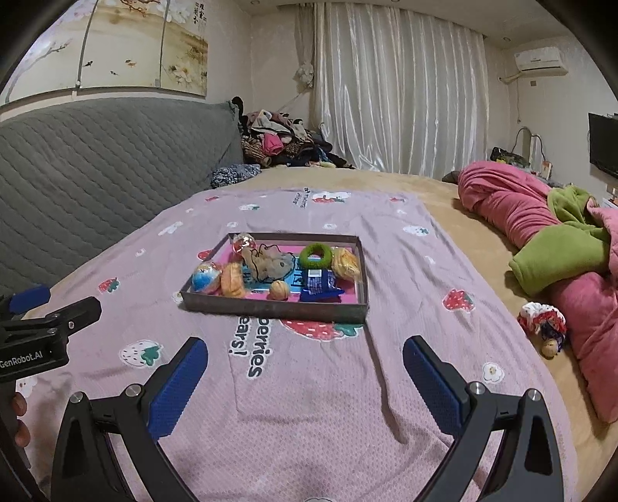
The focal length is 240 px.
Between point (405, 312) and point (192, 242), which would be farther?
point (192, 242)

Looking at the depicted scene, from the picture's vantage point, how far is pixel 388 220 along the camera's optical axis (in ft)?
2.110

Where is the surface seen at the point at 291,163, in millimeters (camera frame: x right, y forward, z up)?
(-128, 1803, 867)

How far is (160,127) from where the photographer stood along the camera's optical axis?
80.8 cm

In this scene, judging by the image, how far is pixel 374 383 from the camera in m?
0.234

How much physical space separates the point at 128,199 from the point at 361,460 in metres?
1.000

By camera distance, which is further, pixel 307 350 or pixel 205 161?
pixel 205 161

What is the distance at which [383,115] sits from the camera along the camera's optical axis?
2066mm

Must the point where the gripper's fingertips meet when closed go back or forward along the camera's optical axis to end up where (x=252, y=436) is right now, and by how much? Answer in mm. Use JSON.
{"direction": "forward", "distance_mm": 53}

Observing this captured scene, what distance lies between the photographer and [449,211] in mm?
789

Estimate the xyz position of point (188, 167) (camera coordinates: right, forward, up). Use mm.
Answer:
(-617, 1041, 536)

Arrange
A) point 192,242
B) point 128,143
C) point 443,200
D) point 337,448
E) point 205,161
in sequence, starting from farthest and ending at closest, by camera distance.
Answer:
point 205,161, point 443,200, point 128,143, point 192,242, point 337,448

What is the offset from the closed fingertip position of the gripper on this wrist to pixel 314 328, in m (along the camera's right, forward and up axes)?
(0.010, 0.201, -0.046)

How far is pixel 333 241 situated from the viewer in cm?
52.1

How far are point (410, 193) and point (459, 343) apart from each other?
2.786ft

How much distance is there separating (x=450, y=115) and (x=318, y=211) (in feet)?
8.699

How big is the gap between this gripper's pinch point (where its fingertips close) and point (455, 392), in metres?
0.084

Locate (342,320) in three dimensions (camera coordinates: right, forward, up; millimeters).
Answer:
(51, 339, -74)

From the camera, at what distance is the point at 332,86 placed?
1.984 meters

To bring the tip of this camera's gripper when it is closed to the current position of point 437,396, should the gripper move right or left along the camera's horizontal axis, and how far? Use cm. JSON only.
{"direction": "right", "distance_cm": 4.8}

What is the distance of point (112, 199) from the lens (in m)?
0.602

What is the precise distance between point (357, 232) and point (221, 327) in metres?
0.392

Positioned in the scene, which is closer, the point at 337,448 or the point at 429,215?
the point at 337,448

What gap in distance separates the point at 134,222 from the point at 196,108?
0.914 meters

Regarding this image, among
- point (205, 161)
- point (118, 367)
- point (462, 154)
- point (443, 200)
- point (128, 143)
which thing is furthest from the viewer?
point (462, 154)

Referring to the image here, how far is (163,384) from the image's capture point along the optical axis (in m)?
0.067

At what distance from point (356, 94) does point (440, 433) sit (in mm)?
2759
